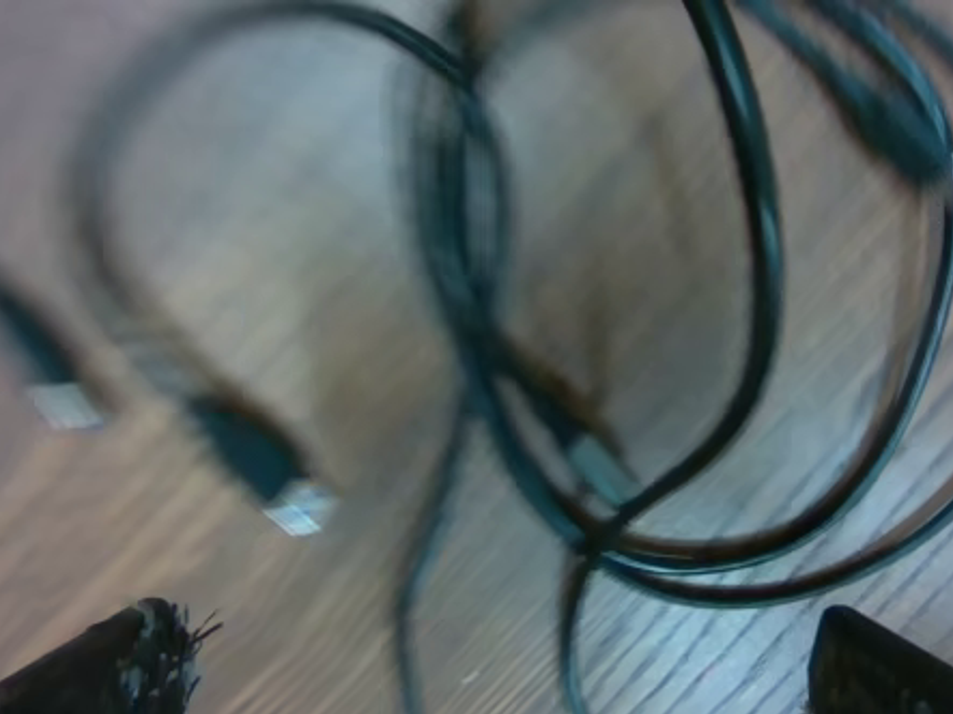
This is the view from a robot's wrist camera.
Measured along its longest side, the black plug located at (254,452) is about 5 cm.
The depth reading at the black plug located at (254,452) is 20 cm.
